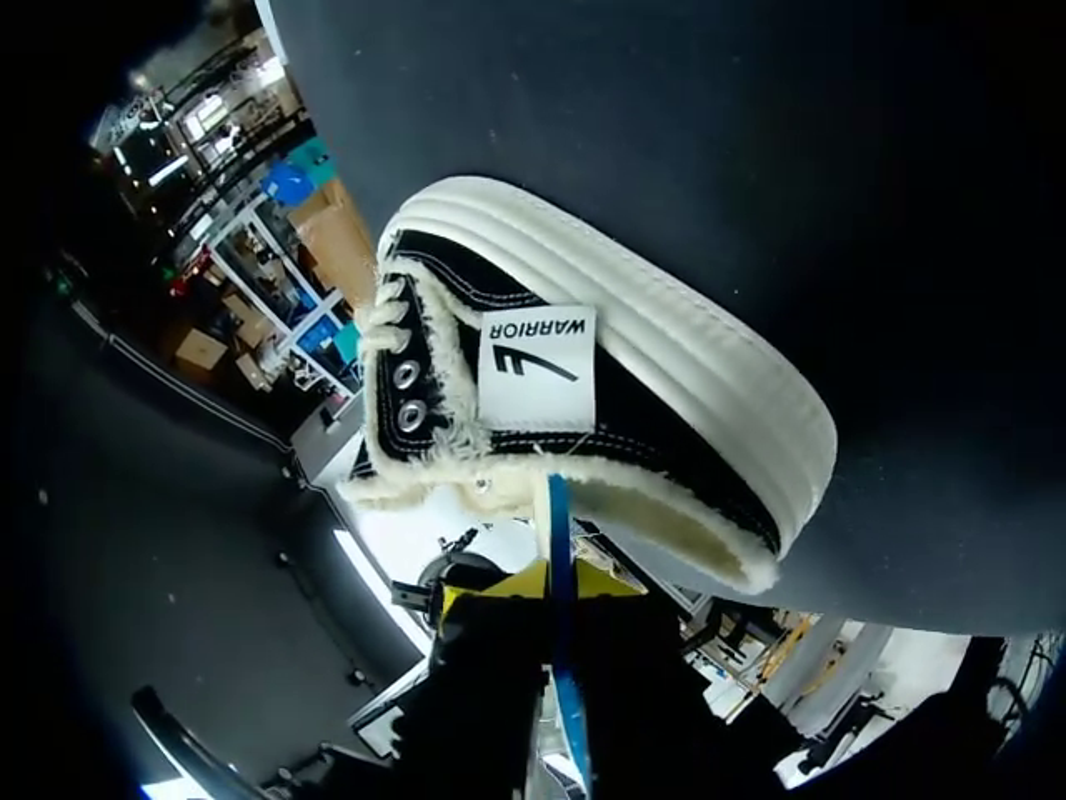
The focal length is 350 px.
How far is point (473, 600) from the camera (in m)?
0.07
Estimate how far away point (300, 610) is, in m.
2.40
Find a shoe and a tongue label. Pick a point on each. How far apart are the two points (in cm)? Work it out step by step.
Shoe: at (702, 445), depth ≈ 8.2 cm
Tongue label: at (535, 357), depth ≈ 9.5 cm
Gap in the image plane ≈ 4.8 cm
Depth gap = 9.5 − 8.2 = 1.3 cm
Distance = √(gap in the image plane² + depth gap²) = √(4.8² + 1.3²) = 5.0 cm
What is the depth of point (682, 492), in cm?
8.0
